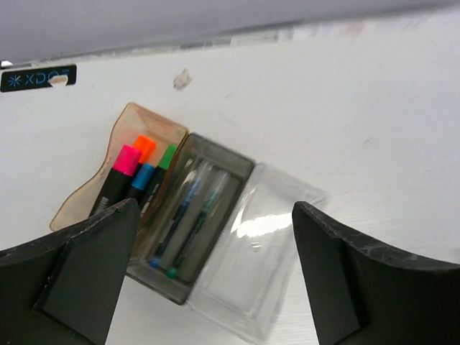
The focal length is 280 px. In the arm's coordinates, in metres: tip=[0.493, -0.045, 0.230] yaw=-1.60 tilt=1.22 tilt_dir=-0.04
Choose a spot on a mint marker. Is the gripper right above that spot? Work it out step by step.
Mint marker: pixel (221, 179)
Spot straight below the gripper: (217, 243)
Error right in the image ≈ 0.003 m
Error up in the image ≈ 0.079 m
Image right, in the arm's axes = (cos(yaw), sin(yaw)) = (cos(-1.60), sin(-1.60)) = (-0.029, -1.000)
Image up, in the arm's axes = (-sin(yaw), cos(yaw)) = (1.000, -0.029)
Move = error right · image right + error up · image up = 0.003 · (-0.029, -1.000) + 0.079 · (1.000, -0.029) = (0.079, -0.005) m
New position = tip + move = (0.493, -0.045) + (0.079, -0.005) = (0.572, -0.050) m
Distance to move = √(0.079² + (-0.005)²) = 0.079 m
Lined up (within 0.02 m)? 0.079 ≥ 0.02, so no
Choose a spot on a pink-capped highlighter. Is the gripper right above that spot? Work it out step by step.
Pink-capped highlighter: pixel (117, 183)
Spot straight below the gripper: (217, 243)
Error right in the image ≈ -0.118 m
Error up in the image ≈ 0.064 m
Image right, in the arm's axes = (cos(yaw), sin(yaw)) = (cos(-1.60), sin(-1.60)) = (-0.029, -1.000)
Image up, in the arm's axes = (-sin(yaw), cos(yaw)) = (1.000, -0.029)
Move = error right · image right + error up · image up = -0.118 · (-0.029, -1.000) + 0.064 · (1.000, -0.029) = (0.067, 0.116) m
New position = tip + move = (0.493, -0.045) + (0.067, 0.116) = (0.560, 0.071) m
Distance to move = √(0.067² + 0.116²) = 0.134 m
Lined up (within 0.02 m)? 0.134 ≥ 0.02, so no
